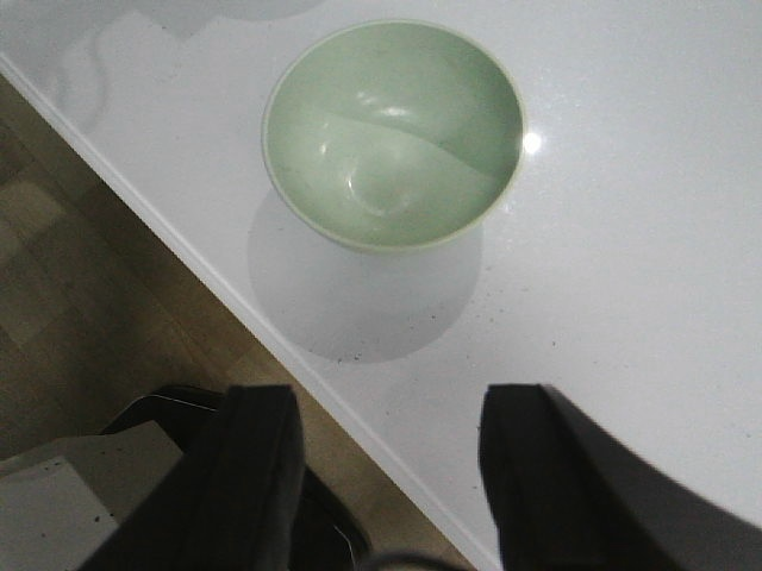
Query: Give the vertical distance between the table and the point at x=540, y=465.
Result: 23 centimeters.
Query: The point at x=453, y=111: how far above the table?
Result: 3 centimeters.
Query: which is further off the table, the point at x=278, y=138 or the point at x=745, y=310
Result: The point at x=278, y=138.
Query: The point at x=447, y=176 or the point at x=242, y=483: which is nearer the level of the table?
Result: The point at x=447, y=176.
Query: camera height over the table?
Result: 32 centimeters.
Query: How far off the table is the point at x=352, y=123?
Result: 2 centimeters.
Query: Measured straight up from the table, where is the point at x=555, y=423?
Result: 22 centimeters.
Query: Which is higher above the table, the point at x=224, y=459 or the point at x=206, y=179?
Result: The point at x=224, y=459.
